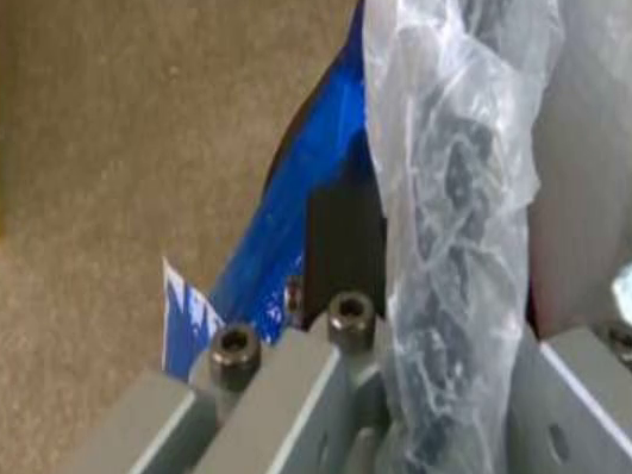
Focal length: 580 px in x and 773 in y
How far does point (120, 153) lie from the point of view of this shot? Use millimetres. The depth is 458 millimetres.
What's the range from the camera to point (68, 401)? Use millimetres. It's about 410 millimetres away.
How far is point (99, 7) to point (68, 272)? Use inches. They're about 6.8 inches apart.
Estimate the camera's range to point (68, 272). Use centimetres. Depth: 43.1 centimetres.
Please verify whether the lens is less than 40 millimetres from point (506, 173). no
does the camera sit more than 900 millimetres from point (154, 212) no
